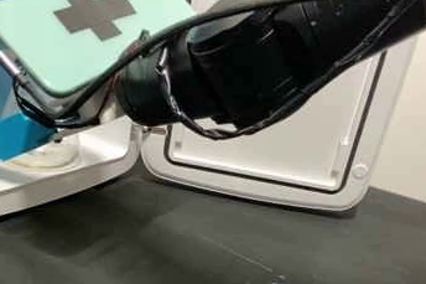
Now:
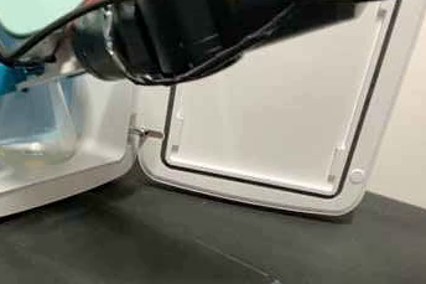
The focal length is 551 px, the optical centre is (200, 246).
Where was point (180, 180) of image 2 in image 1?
[183, 176]
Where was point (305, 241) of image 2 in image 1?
[308, 236]
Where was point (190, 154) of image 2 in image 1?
[193, 150]
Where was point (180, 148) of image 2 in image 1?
[183, 144]
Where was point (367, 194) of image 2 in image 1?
[370, 189]
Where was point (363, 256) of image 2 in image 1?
[367, 251]
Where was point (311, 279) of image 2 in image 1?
[315, 274]
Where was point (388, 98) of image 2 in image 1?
[390, 93]
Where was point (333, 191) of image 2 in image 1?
[336, 186]
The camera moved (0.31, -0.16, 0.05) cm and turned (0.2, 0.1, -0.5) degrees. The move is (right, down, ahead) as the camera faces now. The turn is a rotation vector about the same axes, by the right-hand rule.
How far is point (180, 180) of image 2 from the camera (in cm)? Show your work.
In image 1: (183, 176)
Lens distortion: small
With the camera's turn undone = (183, 176) rotated by (-0.2, -0.1, 0.5) degrees = (183, 178)
Shift in x = 183 - 180 = 3 px, too small to triangulate
Depth ≈ 63.4 cm
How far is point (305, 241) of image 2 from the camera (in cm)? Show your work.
In image 1: (308, 236)
Lens distortion: small
With the camera's turn undone = (308, 236) rotated by (-0.2, -0.1, 0.5) degrees = (307, 239)
Shift in x = 307 - 305 = 2 px, too small to triangulate
Depth ≈ 57.8 cm
